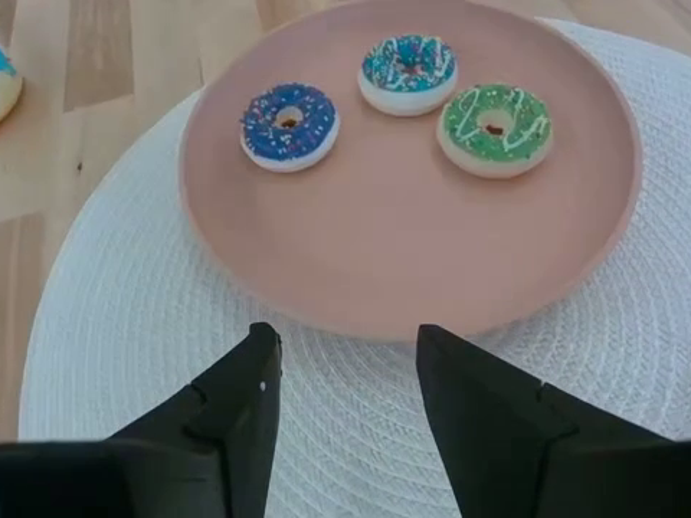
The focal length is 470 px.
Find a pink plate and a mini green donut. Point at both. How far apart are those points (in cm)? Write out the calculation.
Pink plate: pixel (379, 243), depth ~ 20.4 cm
Mini green donut: pixel (494, 123), depth ~ 21.0 cm
Offset in the image plane ~ 7.7 cm
Depth offset = 21.0 - 20.4 = 0.6 cm
Straight-line distance = sqrt(offset in the image plane**2 + depth offset**2) = sqrt(7.7**2 + 0.6**2) = 7.7 cm
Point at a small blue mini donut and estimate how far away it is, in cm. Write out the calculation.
Location: (290, 135)
Edges: (242, 128), (339, 128)
Size in pixels = 339 - 242 = 97 px
Physical size ~ 4.7 cm
Depth = focal length * physical size / size in pixels = 470 * 4.7 / 97 = 22.8 cm
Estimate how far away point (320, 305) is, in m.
0.183
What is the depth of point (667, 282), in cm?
18.3
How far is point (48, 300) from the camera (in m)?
0.217
